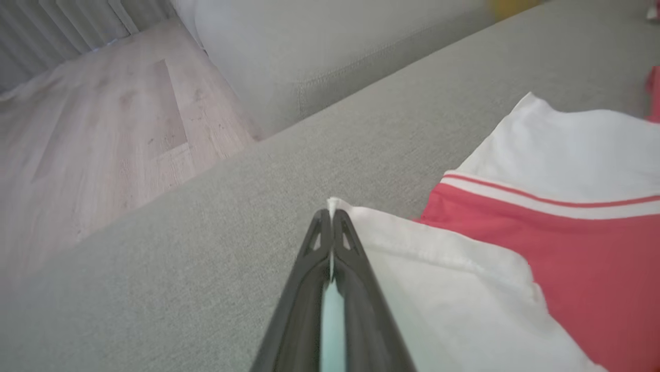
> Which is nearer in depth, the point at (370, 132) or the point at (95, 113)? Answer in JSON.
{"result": "point at (370, 132)"}
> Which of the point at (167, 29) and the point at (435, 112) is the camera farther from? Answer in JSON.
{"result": "point at (167, 29)"}
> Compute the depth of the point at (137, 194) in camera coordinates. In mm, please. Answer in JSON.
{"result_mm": 857}
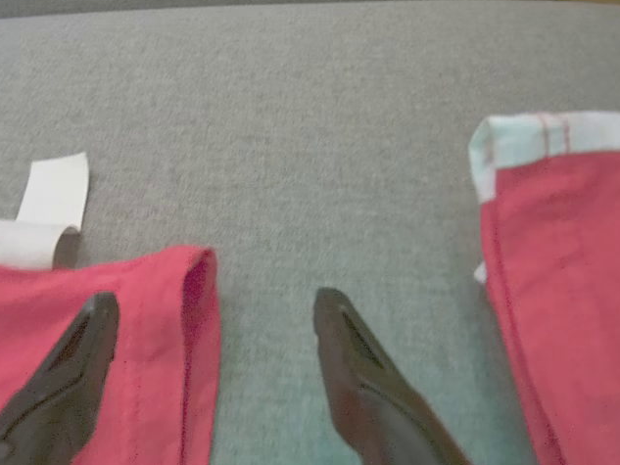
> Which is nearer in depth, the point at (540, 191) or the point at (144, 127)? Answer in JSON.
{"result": "point at (540, 191)"}
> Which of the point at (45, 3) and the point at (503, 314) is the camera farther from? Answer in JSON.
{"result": "point at (45, 3)"}
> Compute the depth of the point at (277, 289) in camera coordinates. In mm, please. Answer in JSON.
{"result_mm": 154}
